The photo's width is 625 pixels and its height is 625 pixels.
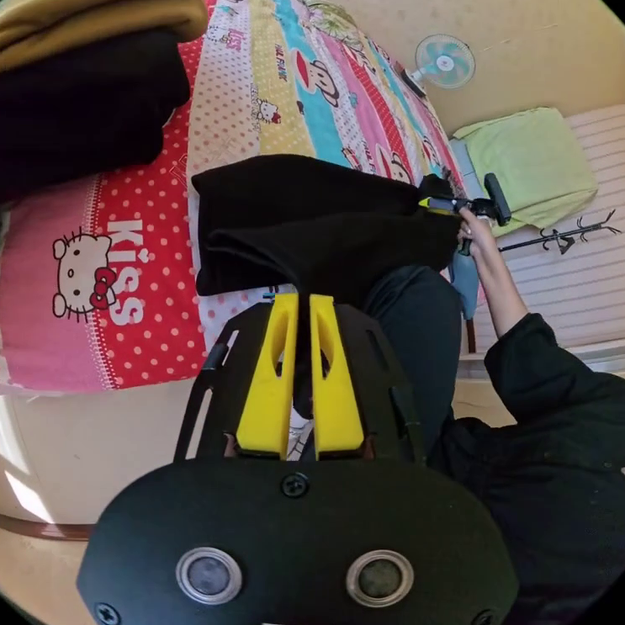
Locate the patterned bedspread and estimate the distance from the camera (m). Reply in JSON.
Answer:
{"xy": [150, 293], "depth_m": 0.196}

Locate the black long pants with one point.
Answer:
(302, 221)

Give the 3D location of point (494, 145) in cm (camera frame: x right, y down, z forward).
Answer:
(155.7, -138.4, 134.0)

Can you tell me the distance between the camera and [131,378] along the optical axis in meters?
0.195

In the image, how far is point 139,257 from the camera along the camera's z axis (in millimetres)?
190

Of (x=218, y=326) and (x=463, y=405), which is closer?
(x=218, y=326)

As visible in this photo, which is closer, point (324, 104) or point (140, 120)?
point (140, 120)

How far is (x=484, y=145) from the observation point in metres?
1.395

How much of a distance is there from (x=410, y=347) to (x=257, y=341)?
24.0 cm

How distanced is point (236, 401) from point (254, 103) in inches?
17.22

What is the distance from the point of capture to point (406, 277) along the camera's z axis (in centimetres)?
30.5

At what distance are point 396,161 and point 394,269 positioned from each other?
0.458 meters

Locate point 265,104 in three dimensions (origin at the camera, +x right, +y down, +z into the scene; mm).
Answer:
(-78, -353, 305)

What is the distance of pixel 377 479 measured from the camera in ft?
0.161

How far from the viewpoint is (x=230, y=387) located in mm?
75

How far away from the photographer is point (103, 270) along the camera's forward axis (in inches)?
6.62

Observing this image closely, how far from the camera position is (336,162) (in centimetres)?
39.7

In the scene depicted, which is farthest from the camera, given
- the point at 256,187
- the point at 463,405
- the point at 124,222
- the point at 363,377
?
the point at 463,405

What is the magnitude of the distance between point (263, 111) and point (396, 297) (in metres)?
0.365
